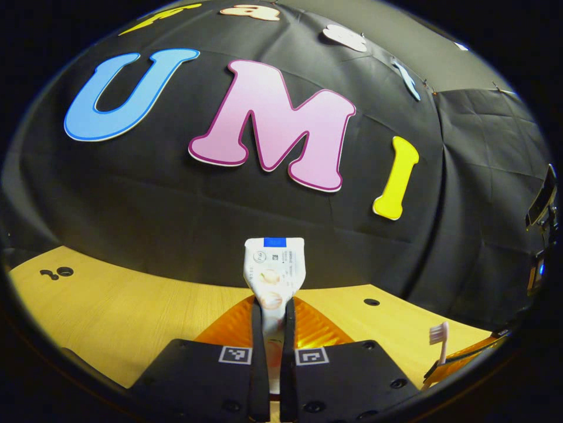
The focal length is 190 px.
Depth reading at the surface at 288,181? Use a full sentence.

In camera coordinates, the surface at 288,181 has a depth of 40.1 centimetres.

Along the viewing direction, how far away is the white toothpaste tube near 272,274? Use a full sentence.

The white toothpaste tube near 272,274 is at a depth of 11.7 centimetres.

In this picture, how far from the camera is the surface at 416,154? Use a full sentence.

The surface at 416,154 has a depth from the camera of 54.7 centimetres.

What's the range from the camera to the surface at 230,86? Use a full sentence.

The surface at 230,86 appears at a camera distance of 30.3 centimetres.

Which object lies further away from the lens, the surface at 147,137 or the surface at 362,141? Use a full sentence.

Between the surface at 147,137 and the surface at 362,141, the more distant from the lens is the surface at 362,141.

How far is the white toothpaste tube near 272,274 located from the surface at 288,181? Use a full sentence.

The real-world distance between the white toothpaste tube near 272,274 and the surface at 288,181 is approximately 30.9 centimetres.

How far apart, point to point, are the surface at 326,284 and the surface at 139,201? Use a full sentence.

The distance of the surface at 326,284 from the surface at 139,201 is about 56.0 centimetres.

